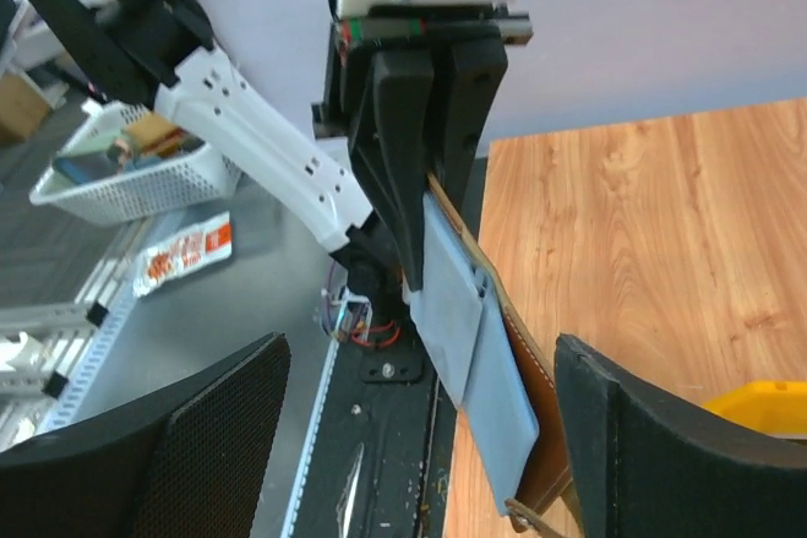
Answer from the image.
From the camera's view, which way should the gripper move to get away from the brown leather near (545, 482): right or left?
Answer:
left
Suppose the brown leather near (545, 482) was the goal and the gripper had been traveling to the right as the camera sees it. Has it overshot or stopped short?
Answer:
stopped short
